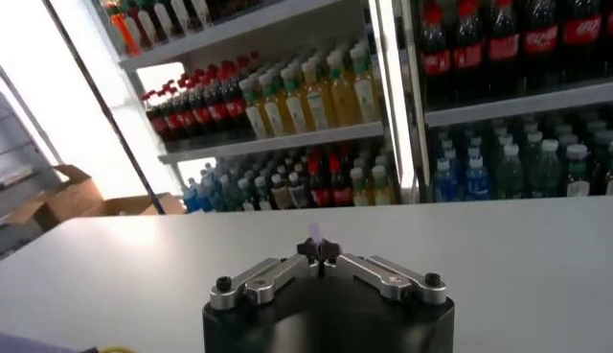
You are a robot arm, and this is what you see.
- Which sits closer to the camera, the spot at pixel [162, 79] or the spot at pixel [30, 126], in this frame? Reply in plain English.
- The spot at pixel [162, 79] is nearer.
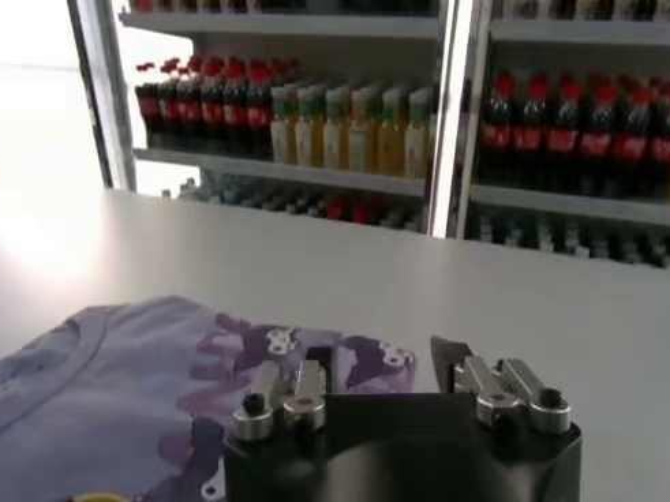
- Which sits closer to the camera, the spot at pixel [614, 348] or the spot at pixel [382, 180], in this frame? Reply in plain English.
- The spot at pixel [614, 348] is nearer.
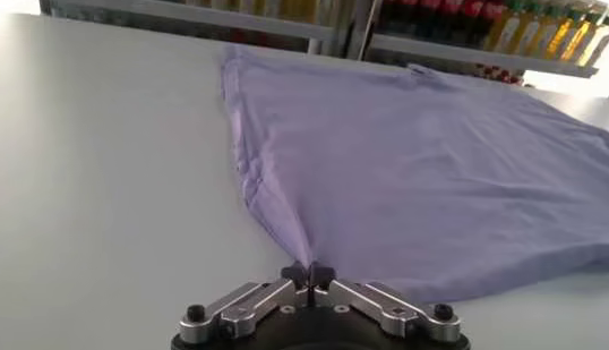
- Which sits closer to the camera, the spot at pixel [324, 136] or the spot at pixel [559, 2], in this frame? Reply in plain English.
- The spot at pixel [324, 136] is nearer.
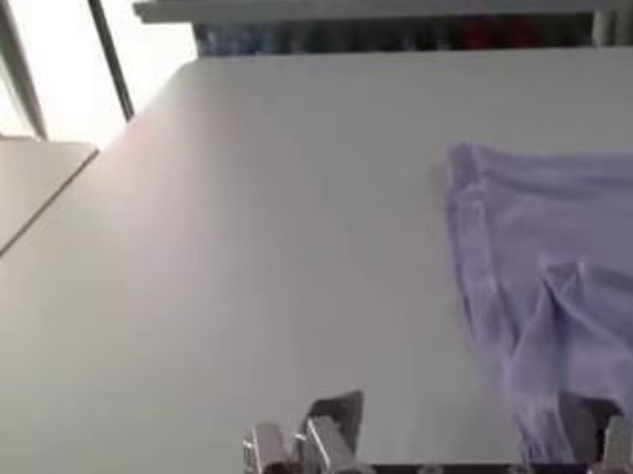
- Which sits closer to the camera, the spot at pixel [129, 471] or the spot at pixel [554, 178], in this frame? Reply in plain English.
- The spot at pixel [129, 471] is nearer.
